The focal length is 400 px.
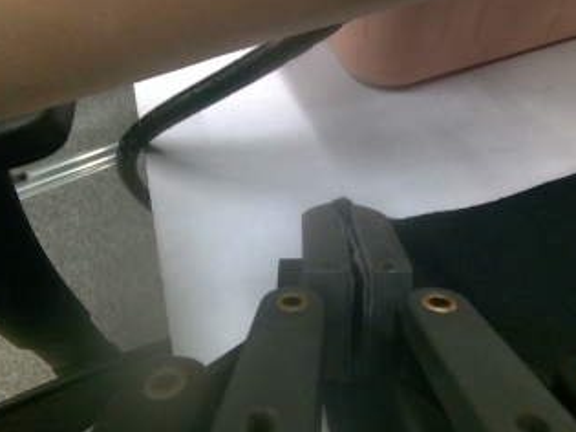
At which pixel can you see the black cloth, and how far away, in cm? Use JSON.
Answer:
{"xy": [556, 249], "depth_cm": 14.8}

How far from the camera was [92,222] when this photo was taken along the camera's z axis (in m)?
1.072

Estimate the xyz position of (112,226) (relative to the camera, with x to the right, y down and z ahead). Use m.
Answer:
(-0.459, 0.027, 1.057)

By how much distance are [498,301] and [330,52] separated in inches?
6.46

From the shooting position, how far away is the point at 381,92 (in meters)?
0.206

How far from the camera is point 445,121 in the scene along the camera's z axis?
190 mm

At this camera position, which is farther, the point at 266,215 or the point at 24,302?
the point at 24,302

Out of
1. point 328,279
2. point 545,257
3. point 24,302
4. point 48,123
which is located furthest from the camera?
point 24,302

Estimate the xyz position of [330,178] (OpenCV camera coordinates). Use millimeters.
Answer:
(19, -17, 180)

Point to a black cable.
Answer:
(192, 96)

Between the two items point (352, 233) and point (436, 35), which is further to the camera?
point (436, 35)

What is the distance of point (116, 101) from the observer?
4.337 feet

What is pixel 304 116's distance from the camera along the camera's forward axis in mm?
203

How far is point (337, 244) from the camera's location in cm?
9.1

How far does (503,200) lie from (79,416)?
34.3 cm

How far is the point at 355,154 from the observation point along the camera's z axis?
186mm

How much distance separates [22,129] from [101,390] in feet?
0.803

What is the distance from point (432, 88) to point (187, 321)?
164 mm

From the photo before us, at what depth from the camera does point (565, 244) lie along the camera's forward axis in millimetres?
149
